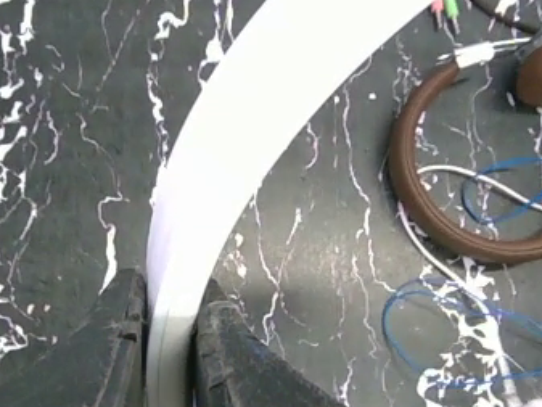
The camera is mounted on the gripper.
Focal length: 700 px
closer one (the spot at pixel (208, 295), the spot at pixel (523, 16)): The spot at pixel (208, 295)
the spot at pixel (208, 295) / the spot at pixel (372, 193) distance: 40.0 cm
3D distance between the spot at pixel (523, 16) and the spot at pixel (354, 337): 27.7 cm
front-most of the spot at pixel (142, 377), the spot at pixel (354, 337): The spot at pixel (142, 377)
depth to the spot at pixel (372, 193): 51.6 cm
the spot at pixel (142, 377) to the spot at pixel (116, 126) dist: 41.5 cm
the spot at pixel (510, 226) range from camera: 52.2 cm
